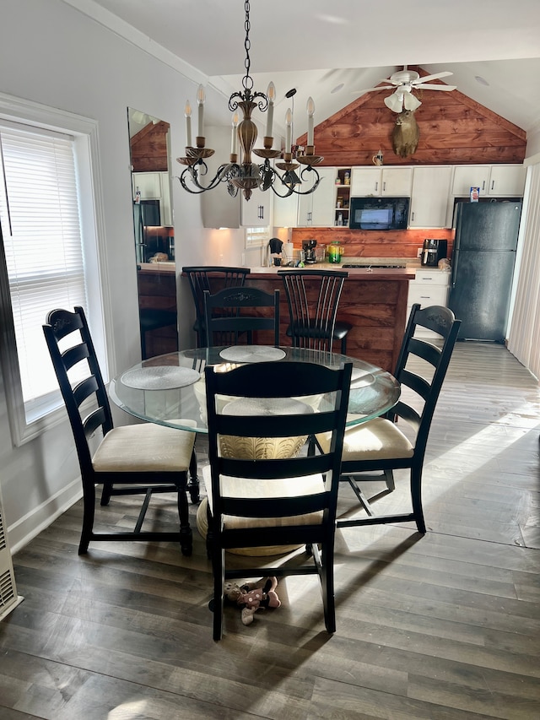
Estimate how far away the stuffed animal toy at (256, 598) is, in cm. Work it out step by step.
Edge pixels: (224, 594), (277, 585)
Physical size ~ 20.8 cm
Size in pixels = sqrt((277 - 224)**2 + (594 - 585)**2) = 54 px
Focal length ~ 500 px
Depth = focal length * physical size / size in pixels = 500 * 20.8 / 54 = 192.6 cm
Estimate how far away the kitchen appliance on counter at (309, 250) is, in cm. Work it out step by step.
Edge pixels: (309, 239), (309, 264)
Physical size ~ 34.8 cm
Size in pixels = 264 - 239 = 25 px
Depth = focal length * physical size / size in pixels = 500 * 34.8 / 25 = 696.0 cm
